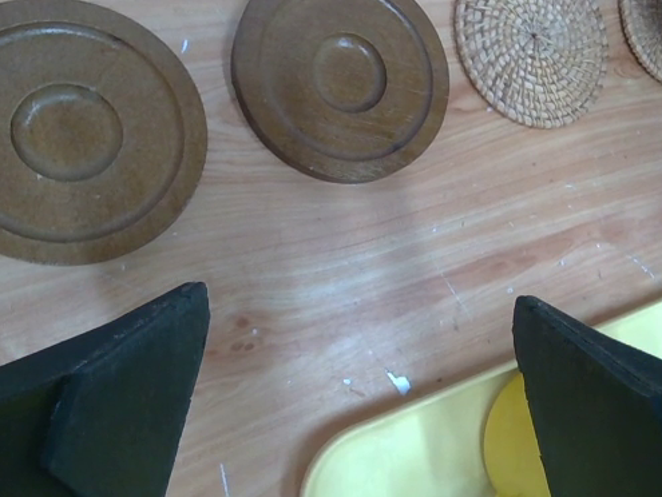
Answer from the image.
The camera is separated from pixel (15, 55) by 21.1 centimeters.
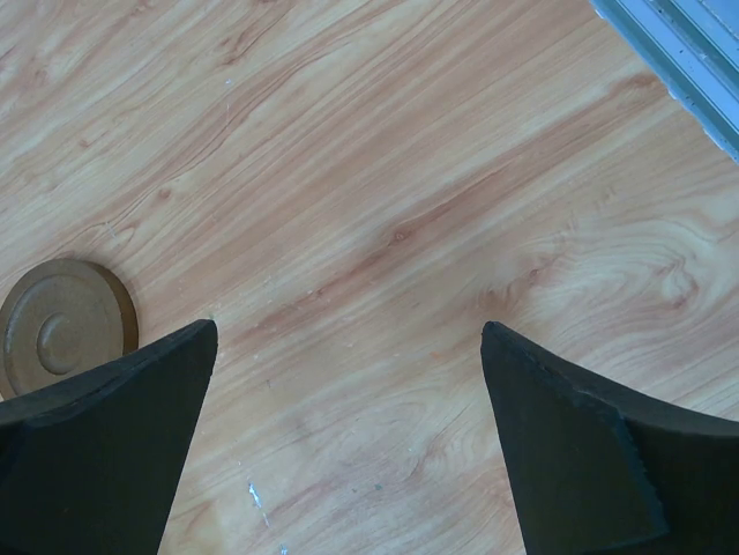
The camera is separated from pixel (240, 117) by 28.0 centimeters.
